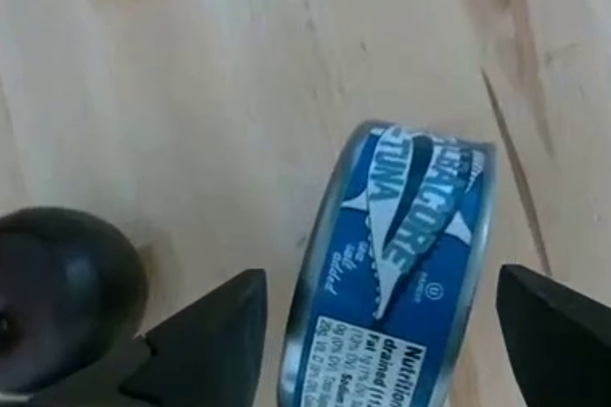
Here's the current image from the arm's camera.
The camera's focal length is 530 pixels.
Splitting the photo down the middle, which half would be wrong to throw away if the dark plum @ (39, 295) is needed, right or left?
=> left
Within the frame, could more equal-width items be lined up side by side to the right of the dark plum @ (39, 295) than to its left?
=> yes
For the blue tuna can @ (391, 295) and the dark plum @ (39, 295) to be equally far from the camera by moving only the blue tuna can @ (391, 295), should the blue tuna can @ (391, 295) go away from the camera or toward the camera?
=> away from the camera
